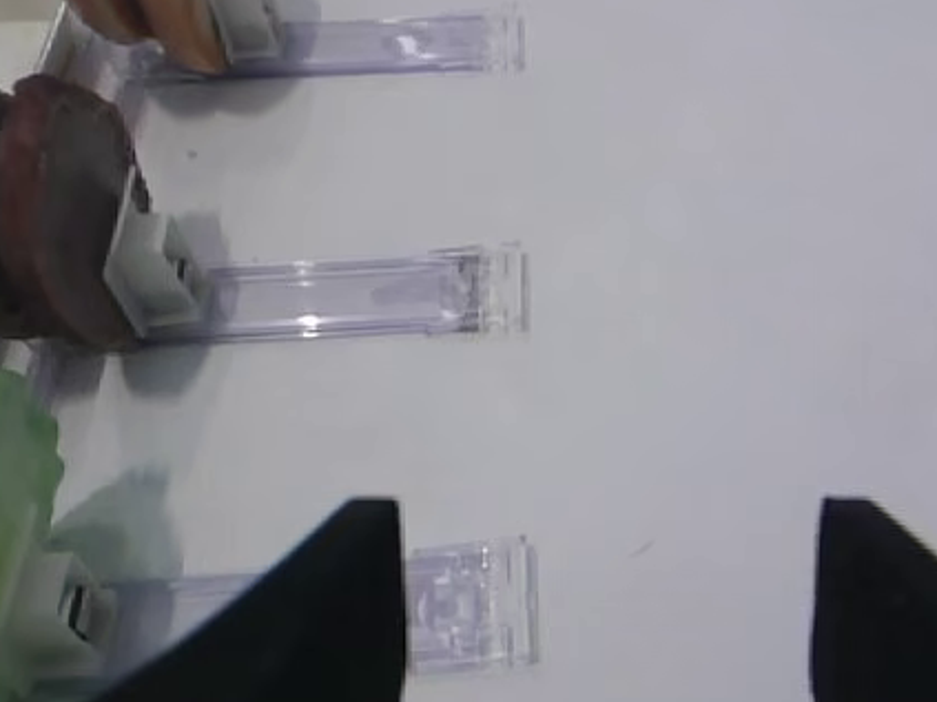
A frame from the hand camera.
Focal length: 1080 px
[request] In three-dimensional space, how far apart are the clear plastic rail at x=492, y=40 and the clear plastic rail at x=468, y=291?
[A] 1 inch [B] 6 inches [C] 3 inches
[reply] [B]
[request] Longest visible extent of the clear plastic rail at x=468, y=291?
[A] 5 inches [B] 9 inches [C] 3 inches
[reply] [A]
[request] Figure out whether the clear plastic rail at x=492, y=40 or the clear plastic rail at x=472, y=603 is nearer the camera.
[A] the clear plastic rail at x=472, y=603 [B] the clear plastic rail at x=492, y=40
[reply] [A]
